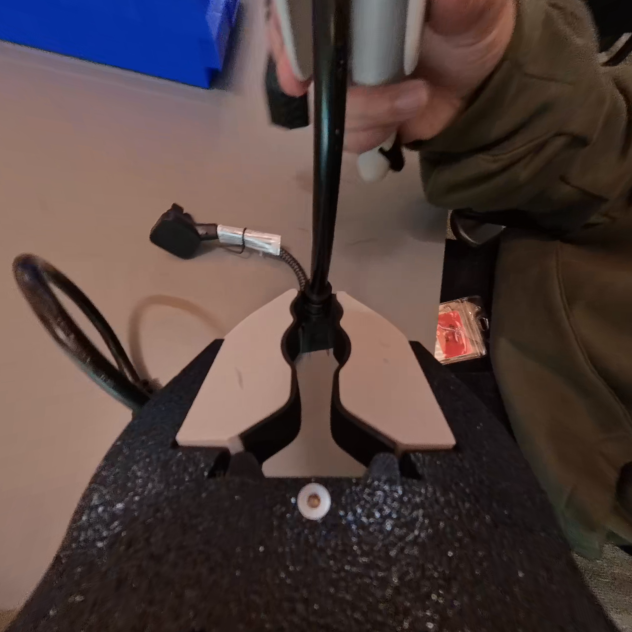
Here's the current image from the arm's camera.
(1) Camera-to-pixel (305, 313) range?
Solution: 129 millimetres.
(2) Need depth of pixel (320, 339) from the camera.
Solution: 137 millimetres.
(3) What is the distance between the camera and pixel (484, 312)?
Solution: 327 millimetres.
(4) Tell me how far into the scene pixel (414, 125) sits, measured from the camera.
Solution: 173 millimetres.
